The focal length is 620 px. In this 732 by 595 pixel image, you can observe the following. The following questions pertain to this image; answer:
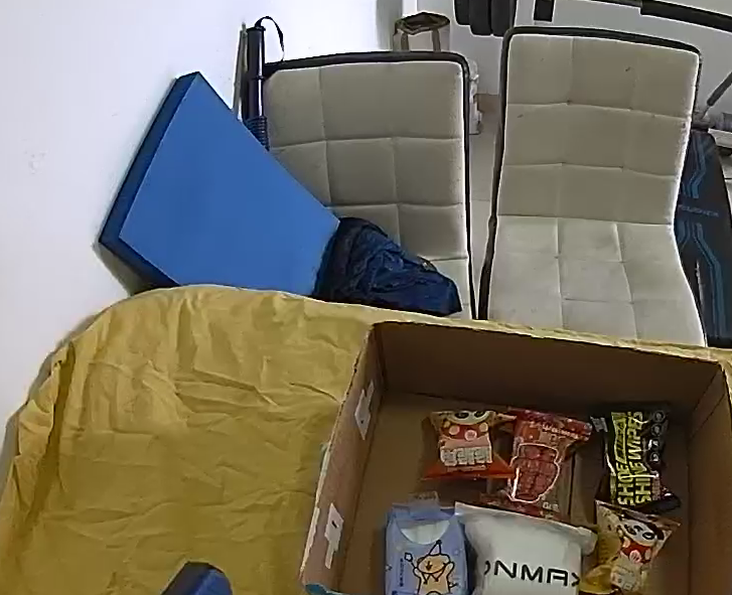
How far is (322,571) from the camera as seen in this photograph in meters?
0.453

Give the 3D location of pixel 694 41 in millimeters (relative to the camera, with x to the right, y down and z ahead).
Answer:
(1088, -944, 1819)

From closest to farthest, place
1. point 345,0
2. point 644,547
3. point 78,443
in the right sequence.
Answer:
point 644,547
point 78,443
point 345,0

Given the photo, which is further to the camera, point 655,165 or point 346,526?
point 655,165

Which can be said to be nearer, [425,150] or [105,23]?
[105,23]

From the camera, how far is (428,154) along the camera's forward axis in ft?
3.534

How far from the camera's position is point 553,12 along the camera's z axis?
183.4 centimetres

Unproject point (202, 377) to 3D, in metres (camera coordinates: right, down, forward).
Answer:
(-0.183, 0.083, 0.670)

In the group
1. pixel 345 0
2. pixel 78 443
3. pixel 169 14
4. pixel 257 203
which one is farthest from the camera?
pixel 345 0

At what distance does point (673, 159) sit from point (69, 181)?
1.065m

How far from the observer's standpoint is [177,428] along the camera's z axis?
624mm

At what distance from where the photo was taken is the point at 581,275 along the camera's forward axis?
1.137m

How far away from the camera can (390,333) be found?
0.562 meters

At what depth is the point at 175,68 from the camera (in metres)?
0.835

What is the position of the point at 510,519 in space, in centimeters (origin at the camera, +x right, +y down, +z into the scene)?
(11.6, 18.2, 47.3)

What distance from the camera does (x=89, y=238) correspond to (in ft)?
2.343

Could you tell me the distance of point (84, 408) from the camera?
63.3cm

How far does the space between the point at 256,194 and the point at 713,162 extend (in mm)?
1511

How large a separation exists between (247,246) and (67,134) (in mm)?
348

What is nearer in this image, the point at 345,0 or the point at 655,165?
the point at 655,165

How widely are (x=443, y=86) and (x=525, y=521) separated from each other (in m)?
0.756

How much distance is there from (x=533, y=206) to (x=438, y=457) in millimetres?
816

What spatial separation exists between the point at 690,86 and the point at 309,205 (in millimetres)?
740
